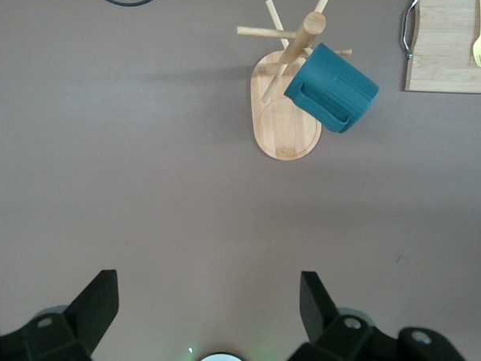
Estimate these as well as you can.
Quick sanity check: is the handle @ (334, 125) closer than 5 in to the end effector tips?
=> No.
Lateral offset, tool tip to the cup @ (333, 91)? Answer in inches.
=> Right by 5.5 in.
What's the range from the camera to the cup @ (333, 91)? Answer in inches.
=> 14.9 in.
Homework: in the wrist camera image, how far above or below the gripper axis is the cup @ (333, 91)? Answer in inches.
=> Up by 5.6 in.
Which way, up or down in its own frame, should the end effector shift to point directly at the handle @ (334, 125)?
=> Up.
